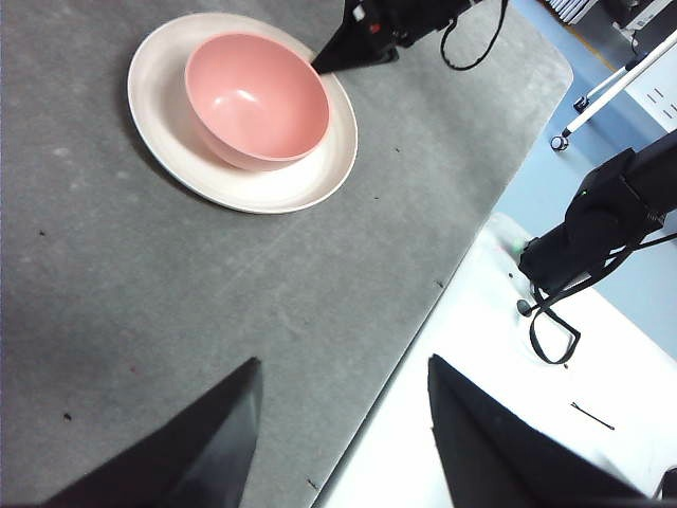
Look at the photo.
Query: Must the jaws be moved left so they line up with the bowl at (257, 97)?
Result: Yes.
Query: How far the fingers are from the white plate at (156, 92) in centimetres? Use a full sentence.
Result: Measured at the fingertips, my distance to the white plate is 36.3 cm.
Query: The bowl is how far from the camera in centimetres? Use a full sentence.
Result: The distance from the camera to the bowl is 45.5 cm.
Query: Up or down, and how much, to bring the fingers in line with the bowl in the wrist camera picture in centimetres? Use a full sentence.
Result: According to the wrist camera, the bowl sits relative to the claw's center line at 5.1 cm up.
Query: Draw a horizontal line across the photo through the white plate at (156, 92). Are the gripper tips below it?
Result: Yes.
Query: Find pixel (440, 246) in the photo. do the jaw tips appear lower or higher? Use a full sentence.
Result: The jaw tips are lower in the photo.
